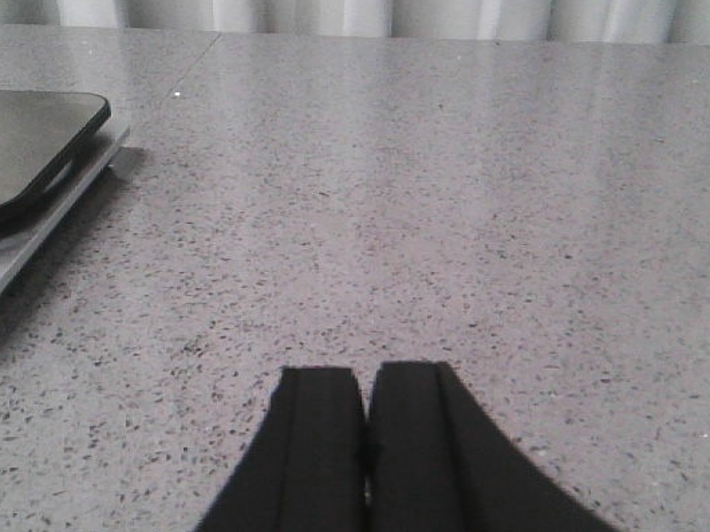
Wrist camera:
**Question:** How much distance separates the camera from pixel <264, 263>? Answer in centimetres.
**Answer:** 29.1 centimetres

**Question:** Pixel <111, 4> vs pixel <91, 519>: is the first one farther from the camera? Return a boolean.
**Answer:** True

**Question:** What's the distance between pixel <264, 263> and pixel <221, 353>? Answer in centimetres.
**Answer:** 6.2 centimetres

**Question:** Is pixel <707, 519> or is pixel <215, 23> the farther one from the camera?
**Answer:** Pixel <215, 23>

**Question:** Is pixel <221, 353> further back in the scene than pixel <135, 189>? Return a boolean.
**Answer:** False

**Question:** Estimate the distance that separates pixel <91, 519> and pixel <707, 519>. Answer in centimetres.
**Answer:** 16.8 centimetres

